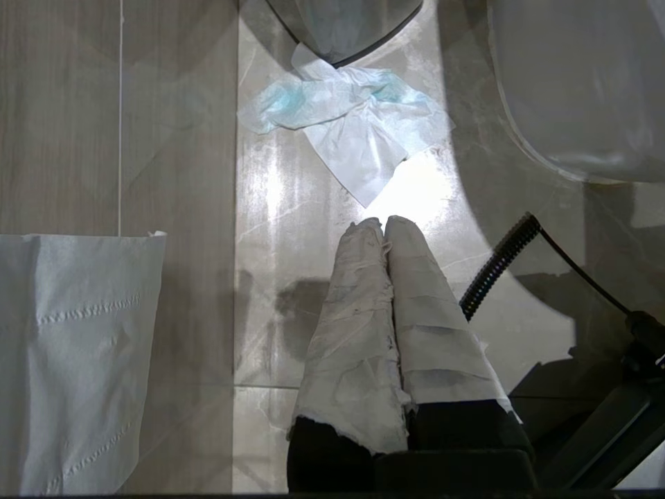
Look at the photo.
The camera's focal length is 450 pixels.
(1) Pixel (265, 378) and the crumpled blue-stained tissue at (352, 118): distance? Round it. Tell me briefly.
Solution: Estimated: 15in.
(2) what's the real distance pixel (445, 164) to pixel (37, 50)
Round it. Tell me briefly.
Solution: Straight line: 18in.
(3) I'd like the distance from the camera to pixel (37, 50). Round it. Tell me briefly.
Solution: Roughly 10in.
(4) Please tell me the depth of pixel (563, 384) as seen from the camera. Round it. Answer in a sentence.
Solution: I'd say 23in.
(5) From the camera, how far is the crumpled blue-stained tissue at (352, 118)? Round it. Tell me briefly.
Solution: About 23in.
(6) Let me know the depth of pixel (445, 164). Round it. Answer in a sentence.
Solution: The depth is 23in.
